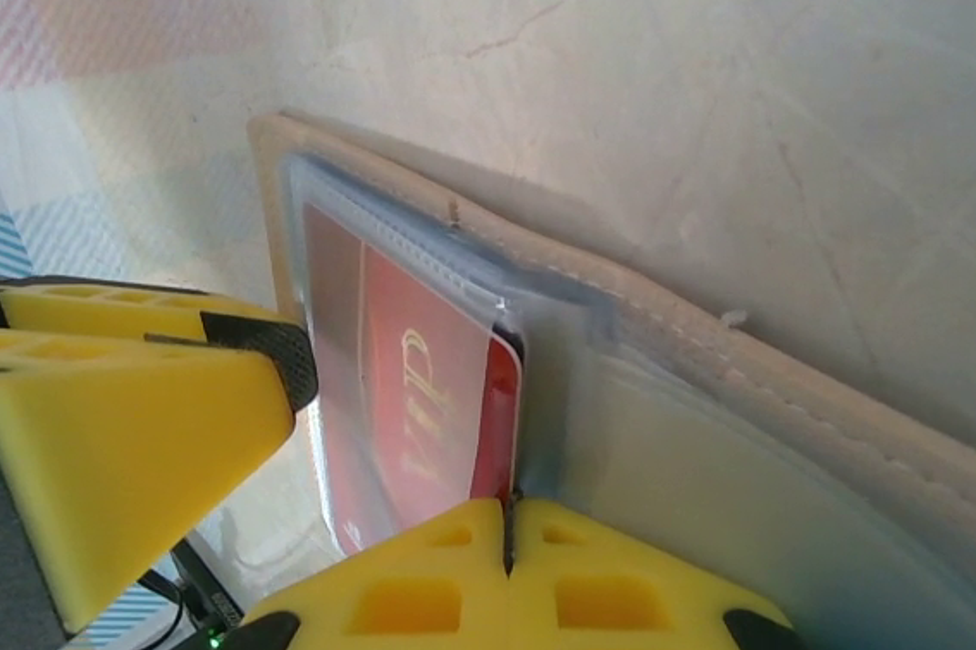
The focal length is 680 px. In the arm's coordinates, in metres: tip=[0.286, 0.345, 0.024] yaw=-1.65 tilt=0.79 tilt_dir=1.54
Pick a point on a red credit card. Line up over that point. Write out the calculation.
Red credit card: pixel (420, 382)
Where the gripper would land: (543, 509)
Offset right in the image ≈ -0.026 m
Offset up in the image ≈ 0.009 m
Image right, in the arm's axes = (cos(yaw), sin(yaw)) = (cos(-1.65), sin(-1.65)) = (-0.079, -0.997)
Image up, in the arm's axes = (-sin(yaw), cos(yaw)) = (0.997, -0.079)
Move = offset right × image right + offset up × image up = -0.026 × (-0.079, -0.997) + 0.009 × (0.997, -0.079) = (0.011, 0.025) m
New position = tip + move = (0.286, 0.345) + (0.011, 0.025) = (0.297, 0.370) m
Length of the move = √(0.011² + 0.025²) = 0.027 m
Lined up before the move (within 0.02 m)? 0.027 ≥ 0.02, so no
